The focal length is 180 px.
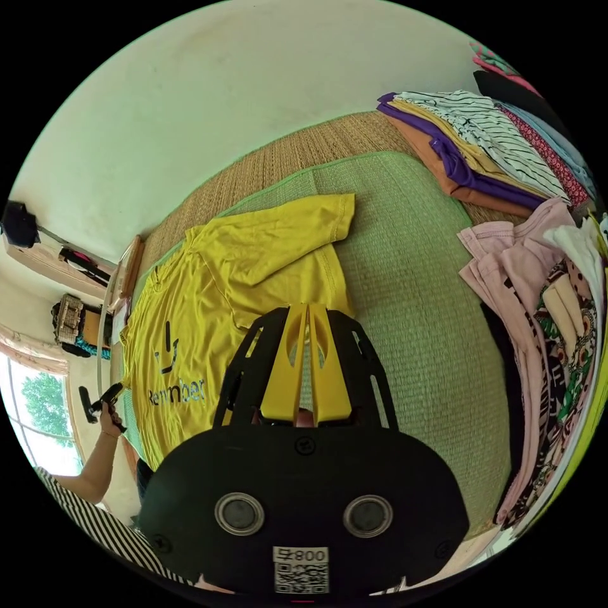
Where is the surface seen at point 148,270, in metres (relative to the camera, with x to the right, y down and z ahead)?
(-0.665, -0.160, 0.562)

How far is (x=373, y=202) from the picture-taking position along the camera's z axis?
9.73 inches

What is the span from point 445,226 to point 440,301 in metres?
0.12

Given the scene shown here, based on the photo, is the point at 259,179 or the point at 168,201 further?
the point at 168,201

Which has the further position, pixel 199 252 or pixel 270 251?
pixel 199 252

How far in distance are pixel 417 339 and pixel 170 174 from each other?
0.92 metres

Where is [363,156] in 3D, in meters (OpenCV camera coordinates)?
(0.121, -0.323, 0.282)

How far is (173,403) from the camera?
313mm

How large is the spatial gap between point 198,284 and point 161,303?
0.677ft

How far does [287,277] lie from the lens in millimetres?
269

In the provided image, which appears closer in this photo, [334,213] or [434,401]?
[434,401]

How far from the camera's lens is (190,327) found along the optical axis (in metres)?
0.34

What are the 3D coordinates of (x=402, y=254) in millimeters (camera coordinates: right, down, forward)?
(130, -72, 212)

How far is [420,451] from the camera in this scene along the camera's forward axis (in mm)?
40

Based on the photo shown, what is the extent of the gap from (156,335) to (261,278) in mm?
408

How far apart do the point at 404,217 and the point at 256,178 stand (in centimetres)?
39.3

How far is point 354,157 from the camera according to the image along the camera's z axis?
0.29 m

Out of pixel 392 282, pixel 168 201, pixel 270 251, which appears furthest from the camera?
pixel 168 201

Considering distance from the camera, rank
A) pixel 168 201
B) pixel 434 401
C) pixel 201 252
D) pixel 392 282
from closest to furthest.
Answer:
pixel 434 401 < pixel 392 282 < pixel 201 252 < pixel 168 201

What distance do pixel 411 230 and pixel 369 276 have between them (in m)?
0.10

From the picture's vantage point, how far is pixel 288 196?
32.4cm

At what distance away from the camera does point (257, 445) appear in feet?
0.14

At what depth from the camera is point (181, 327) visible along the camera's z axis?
36.2cm
